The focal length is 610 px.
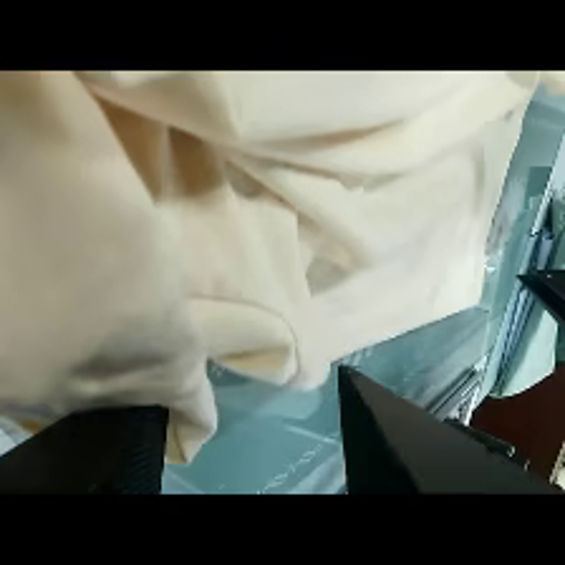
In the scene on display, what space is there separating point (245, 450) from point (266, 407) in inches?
0.98

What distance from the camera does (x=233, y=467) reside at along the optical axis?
317 mm

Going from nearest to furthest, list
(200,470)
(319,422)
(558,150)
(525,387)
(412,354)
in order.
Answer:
1. (200,470)
2. (319,422)
3. (412,354)
4. (558,150)
5. (525,387)

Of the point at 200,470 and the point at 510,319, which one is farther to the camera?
the point at 510,319

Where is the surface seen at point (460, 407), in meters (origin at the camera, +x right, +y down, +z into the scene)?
(0.241, 0.141, 0.741)

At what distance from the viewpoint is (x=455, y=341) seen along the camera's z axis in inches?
24.76

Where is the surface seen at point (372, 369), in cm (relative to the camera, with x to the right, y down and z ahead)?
(8.0, 5.7, 44.6)

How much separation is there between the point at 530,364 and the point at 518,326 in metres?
0.083

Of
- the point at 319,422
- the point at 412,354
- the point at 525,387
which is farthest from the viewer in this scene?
the point at 525,387

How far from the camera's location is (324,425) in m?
0.403

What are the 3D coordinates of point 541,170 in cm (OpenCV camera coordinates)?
(32.5, -14.3, 70.9)

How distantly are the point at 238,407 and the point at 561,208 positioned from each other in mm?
744

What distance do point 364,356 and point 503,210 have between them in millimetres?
287

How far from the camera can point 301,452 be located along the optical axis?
387 mm

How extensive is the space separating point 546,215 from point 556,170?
0.066 metres

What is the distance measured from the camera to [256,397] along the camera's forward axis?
31.4 cm

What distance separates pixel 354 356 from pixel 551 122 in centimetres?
43.9

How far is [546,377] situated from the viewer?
1136mm

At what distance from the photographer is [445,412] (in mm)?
694

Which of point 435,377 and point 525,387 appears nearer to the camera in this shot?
point 435,377

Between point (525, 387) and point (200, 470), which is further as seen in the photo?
point (525, 387)

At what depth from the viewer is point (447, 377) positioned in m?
0.654

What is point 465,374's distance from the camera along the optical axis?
2.360ft
